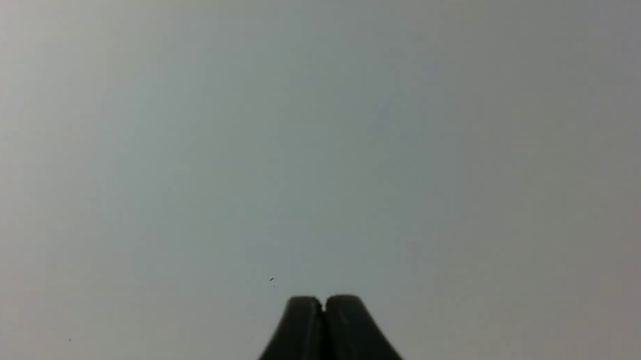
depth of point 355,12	33.5 cm
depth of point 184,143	34.5 cm
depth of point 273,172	33.8 cm
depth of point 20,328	35.5 cm
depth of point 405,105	33.1 cm
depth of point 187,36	34.6 cm
